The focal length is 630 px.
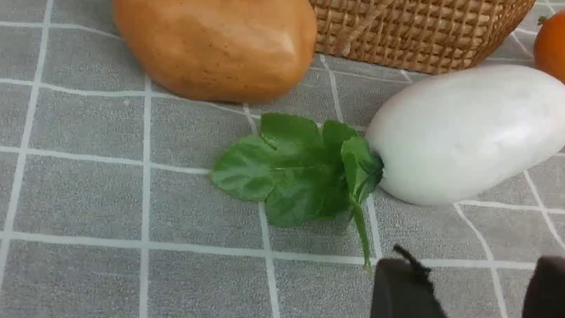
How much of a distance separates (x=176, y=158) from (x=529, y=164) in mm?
153

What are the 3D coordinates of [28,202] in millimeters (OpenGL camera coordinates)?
(-93, -16, -225)

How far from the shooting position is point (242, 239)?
248mm

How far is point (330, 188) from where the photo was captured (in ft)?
0.84

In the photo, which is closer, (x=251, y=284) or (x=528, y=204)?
(x=251, y=284)

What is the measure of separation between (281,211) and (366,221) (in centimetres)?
4.0

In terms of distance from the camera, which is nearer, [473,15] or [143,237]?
[143,237]

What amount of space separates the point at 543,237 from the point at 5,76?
0.833 feet

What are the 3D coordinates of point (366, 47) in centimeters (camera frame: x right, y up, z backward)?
(4.3, 5.8, -33.0)

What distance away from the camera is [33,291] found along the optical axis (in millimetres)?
202

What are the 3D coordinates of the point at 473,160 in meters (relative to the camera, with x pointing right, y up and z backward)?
(0.076, 0.000, -0.262)

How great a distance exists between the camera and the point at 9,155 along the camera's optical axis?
23.7 centimetres

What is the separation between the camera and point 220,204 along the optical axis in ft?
0.84

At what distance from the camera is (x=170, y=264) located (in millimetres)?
229

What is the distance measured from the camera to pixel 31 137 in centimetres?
24.7

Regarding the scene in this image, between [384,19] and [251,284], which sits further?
[384,19]

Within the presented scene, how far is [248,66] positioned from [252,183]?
0.05 m

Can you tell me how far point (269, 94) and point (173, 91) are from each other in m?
0.04

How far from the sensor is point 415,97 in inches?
10.57

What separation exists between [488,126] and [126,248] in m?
0.15

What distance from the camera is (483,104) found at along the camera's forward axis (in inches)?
10.79
